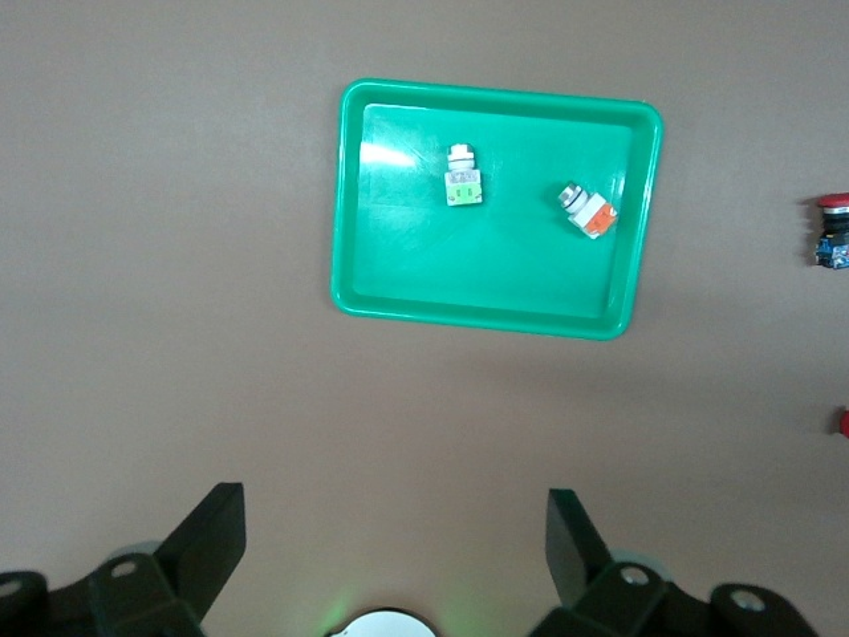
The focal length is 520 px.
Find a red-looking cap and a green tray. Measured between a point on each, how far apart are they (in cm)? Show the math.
Red-looking cap: pixel (827, 202), depth ≈ 54.0 cm
Green tray: pixel (502, 262), depth ≈ 59.0 cm
Difference in the image plane ≈ 34.3 cm
Depth difference = 59.0 - 54.0 = 5.0 cm
Distance = √(difference in the image plane² + depth difference²) = √(34.3² + 5.0²) = 34.7 cm
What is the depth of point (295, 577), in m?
0.702
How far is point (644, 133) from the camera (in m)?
0.539
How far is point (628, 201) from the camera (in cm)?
56.1
